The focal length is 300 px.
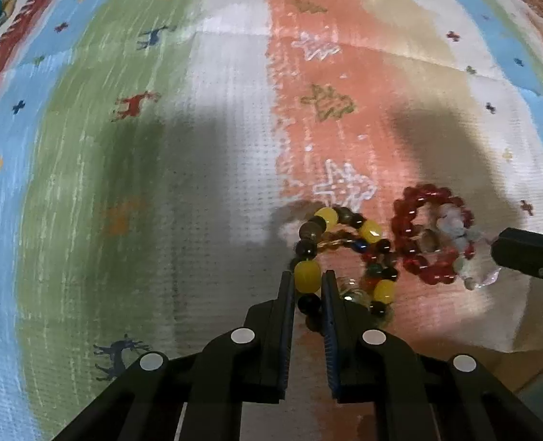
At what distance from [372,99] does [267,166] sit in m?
0.11

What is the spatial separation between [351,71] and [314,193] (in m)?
0.12

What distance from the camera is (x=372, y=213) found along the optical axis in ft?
0.59

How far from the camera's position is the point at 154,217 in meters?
0.16

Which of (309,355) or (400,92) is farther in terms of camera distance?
(400,92)

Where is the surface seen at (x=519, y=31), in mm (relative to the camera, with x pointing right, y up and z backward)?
(478, 379, -333)

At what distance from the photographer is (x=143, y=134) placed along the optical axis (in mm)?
178

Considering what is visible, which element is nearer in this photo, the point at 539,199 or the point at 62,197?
the point at 62,197

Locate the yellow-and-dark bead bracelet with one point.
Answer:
[340, 258]

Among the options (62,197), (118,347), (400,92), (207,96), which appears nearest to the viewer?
(118,347)

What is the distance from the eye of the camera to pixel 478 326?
165 mm

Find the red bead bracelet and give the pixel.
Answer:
(432,236)

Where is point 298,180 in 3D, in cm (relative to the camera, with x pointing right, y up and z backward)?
(1.6, 2.5, -18.1)

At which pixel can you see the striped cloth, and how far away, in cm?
(225, 95), 19.4 cm

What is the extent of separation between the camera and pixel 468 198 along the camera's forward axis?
0.20 metres

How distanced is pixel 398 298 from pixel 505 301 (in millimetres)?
105

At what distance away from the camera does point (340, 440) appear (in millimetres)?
135

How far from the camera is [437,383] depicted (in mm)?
59

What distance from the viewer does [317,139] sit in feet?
0.63

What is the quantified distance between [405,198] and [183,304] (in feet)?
0.51
